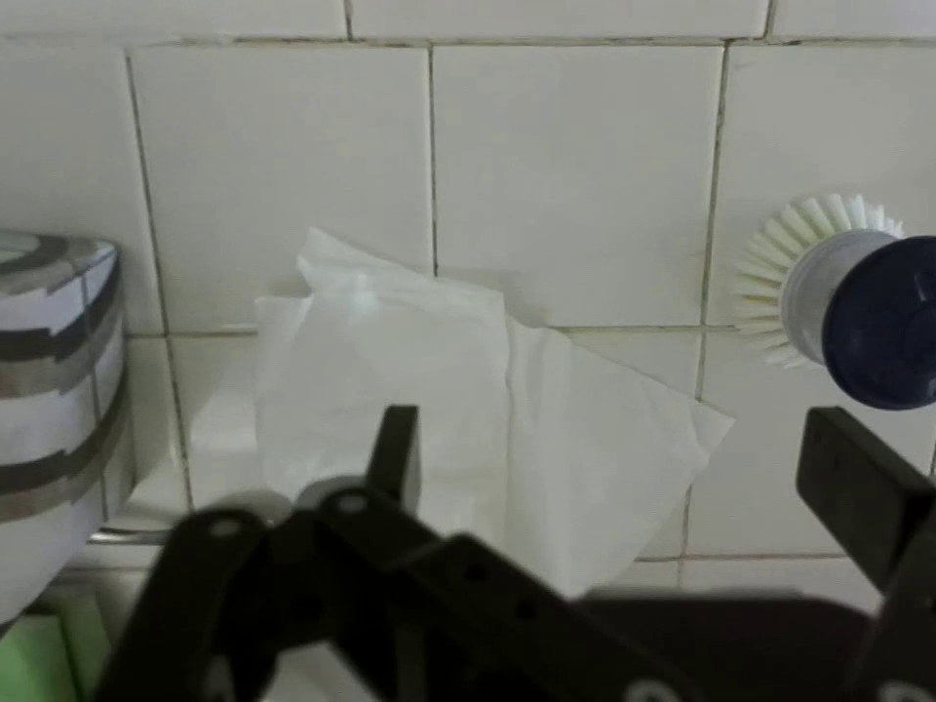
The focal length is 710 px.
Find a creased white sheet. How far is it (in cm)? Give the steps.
Position in the image: (390, 390)
Edges: (260, 348), (685, 497)
Span in pixels = sqrt((685 - 260)^2 + (497 - 348)^2) = 450 px
Actual span ≈ 19.8 cm
Distance = focal length * actual span / span in pixels = 710 * 19.8 / 450 = 31.2 cm
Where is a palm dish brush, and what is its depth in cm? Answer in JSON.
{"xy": [916, 323], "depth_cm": 22.2}
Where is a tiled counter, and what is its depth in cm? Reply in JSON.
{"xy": [578, 175], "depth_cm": 28.0}
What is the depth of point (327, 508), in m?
0.114
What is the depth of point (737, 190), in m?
0.284
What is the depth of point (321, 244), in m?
0.284
